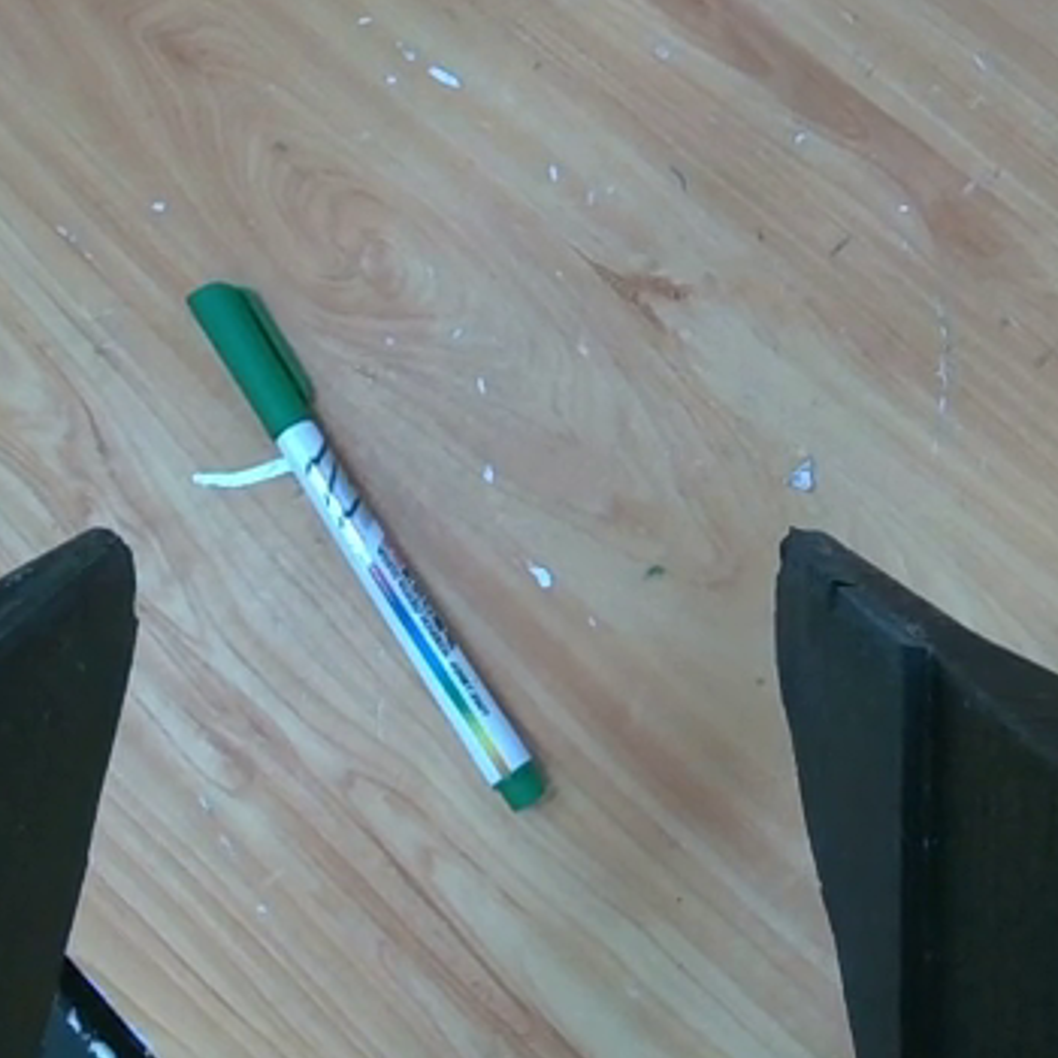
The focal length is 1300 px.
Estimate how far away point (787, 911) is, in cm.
27.5
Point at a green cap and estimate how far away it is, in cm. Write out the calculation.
Position in the image: (228, 309)
Edges: (213, 284), (295, 421)
Span in the image = sqrt((295 - 213)^2 + (421 - 284)^2) = 160 px
Real span: about 3.9 cm
Depth = focal length * real span / span in the image = 1300 * 3.9 / 160 = 31.7 cm
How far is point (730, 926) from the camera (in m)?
0.28
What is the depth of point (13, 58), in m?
0.34
